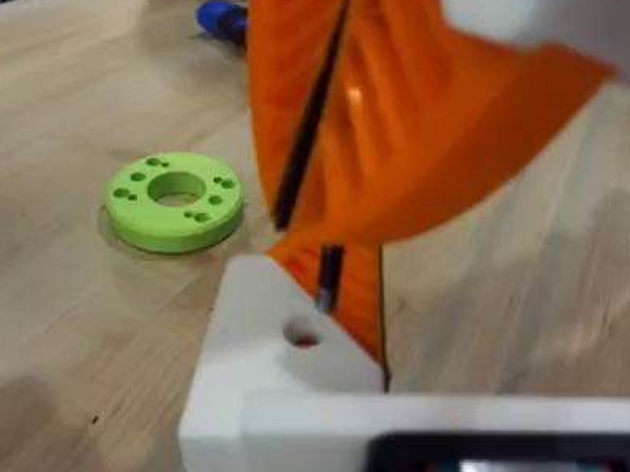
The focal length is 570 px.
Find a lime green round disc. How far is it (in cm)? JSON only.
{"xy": [174, 193], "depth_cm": 41.4}
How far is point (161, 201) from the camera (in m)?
0.406
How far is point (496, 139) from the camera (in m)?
0.094
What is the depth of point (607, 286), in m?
0.419
